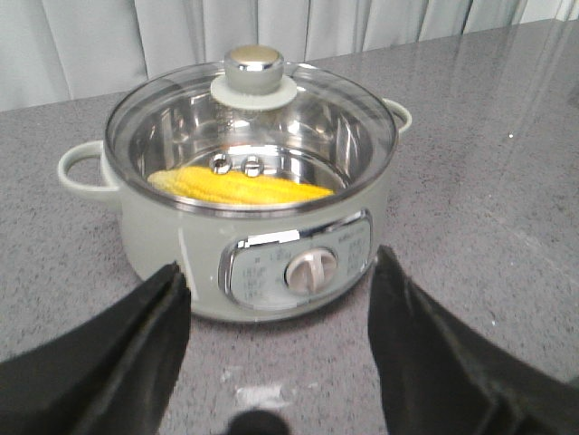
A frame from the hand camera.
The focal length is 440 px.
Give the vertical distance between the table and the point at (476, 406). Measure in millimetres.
~252 mm.

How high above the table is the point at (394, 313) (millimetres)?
~235 mm.

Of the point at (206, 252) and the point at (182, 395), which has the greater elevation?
The point at (206, 252).

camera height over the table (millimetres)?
~320 mm.

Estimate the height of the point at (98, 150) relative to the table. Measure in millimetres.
~115 mm.

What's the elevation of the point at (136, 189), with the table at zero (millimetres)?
~132 mm.

